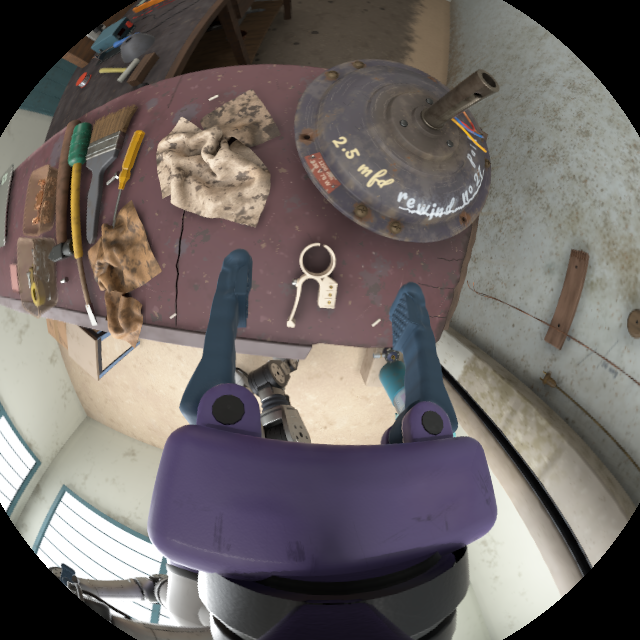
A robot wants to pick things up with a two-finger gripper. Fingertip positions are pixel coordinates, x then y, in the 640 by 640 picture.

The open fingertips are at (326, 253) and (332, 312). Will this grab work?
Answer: Yes

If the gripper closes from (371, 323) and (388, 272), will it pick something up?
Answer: No

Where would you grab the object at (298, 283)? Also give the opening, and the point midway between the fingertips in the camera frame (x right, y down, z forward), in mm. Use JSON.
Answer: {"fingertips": [[281, 288], [345, 298]], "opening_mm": 68, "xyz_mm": [-7, -28, 229]}

